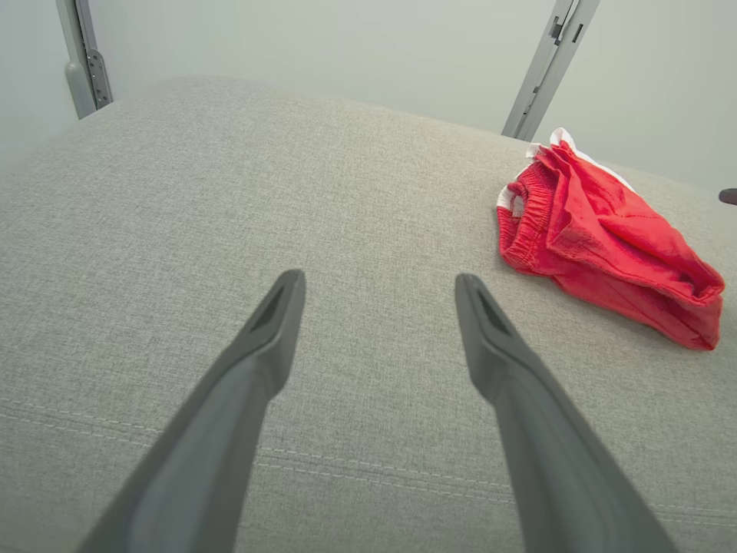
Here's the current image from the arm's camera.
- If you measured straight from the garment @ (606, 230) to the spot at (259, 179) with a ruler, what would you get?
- Approximately 27.2 cm.
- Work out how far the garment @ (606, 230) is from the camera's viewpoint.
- Approximately 26.1 cm.
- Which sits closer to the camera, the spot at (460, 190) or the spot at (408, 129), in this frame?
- The spot at (460, 190).
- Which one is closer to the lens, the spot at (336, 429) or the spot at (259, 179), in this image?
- The spot at (336, 429).
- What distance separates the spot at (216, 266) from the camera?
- Approximately 24.7 cm.
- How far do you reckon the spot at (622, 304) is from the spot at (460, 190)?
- Approximately 16.7 cm.
